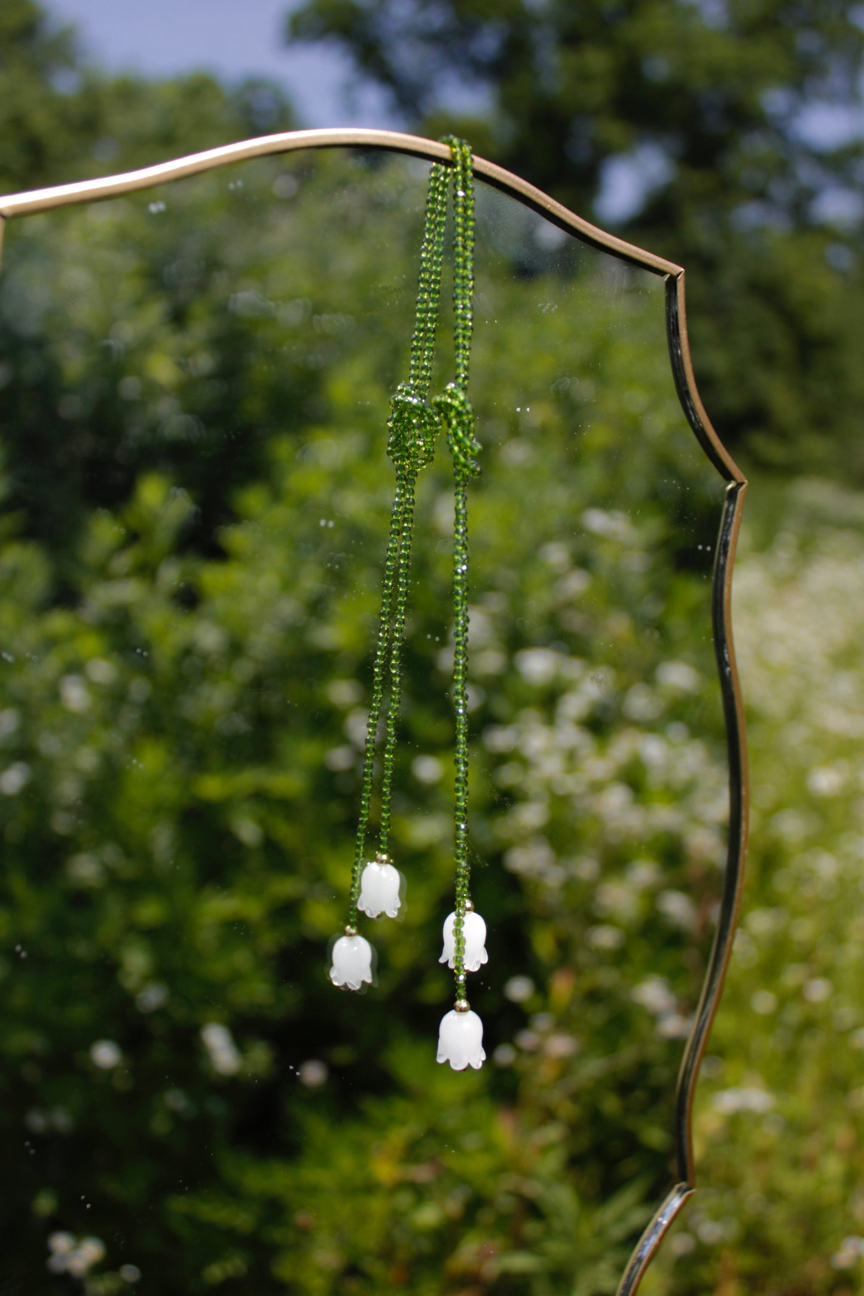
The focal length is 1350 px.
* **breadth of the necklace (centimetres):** 1.9
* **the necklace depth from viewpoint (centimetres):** 30.2
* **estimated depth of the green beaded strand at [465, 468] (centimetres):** 30.2
